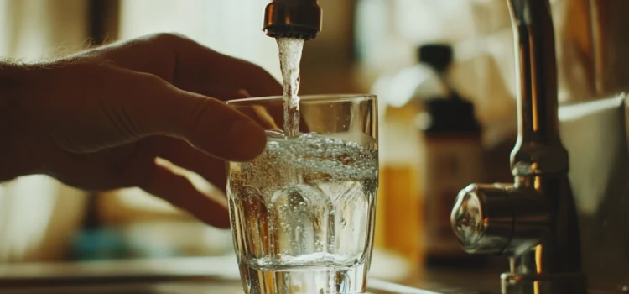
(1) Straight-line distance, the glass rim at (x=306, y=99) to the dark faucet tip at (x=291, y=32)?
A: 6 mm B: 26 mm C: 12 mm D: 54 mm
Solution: D
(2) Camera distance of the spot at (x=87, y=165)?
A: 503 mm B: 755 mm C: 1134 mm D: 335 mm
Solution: B
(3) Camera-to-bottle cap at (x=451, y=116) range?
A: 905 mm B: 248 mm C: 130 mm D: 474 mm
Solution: A
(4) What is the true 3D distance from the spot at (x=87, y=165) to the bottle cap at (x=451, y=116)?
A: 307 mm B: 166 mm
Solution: A
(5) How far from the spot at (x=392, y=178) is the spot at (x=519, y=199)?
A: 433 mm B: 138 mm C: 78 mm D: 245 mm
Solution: A
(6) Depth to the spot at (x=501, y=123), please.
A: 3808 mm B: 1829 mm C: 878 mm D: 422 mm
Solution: C
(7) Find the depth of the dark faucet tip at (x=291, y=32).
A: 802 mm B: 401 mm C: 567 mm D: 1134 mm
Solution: C
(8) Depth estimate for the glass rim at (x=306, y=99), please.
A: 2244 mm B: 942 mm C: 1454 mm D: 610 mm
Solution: D
